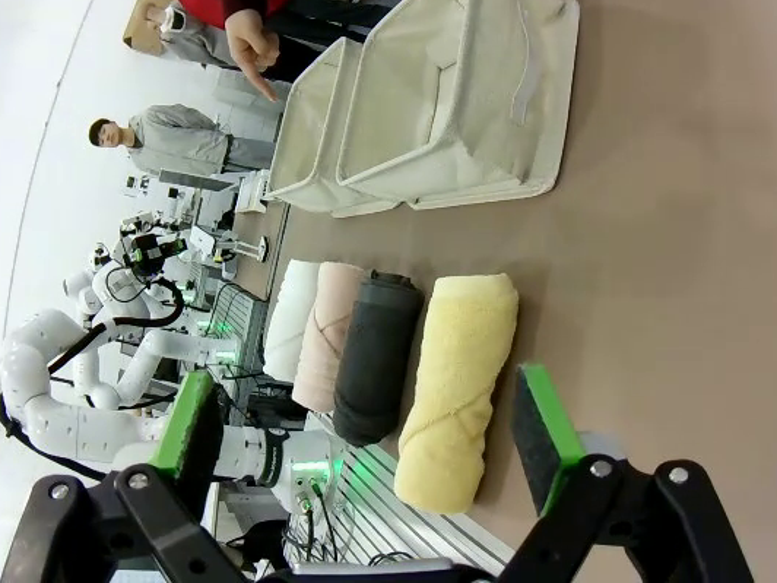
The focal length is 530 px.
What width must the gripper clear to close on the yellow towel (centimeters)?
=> 7.0 cm
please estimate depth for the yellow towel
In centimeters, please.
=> 43.8 cm
